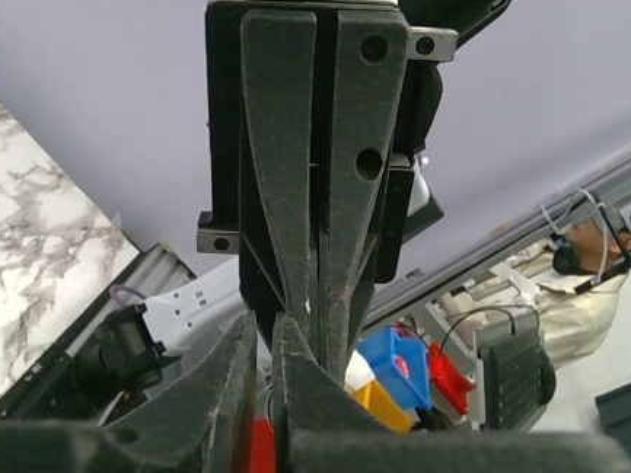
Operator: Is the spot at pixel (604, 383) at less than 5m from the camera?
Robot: Yes.
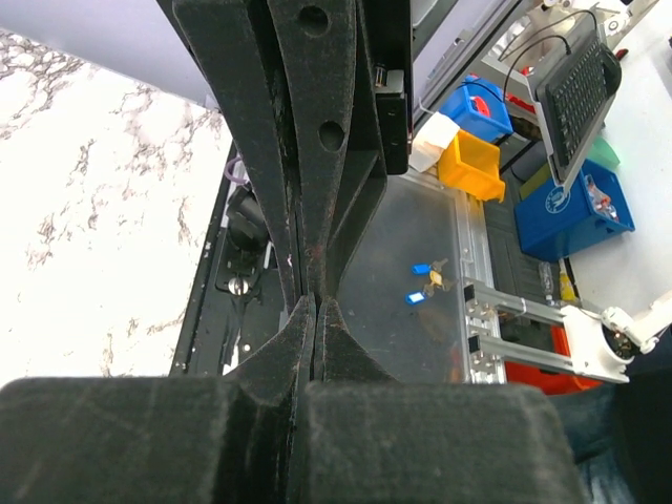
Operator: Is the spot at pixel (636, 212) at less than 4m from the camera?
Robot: Yes.
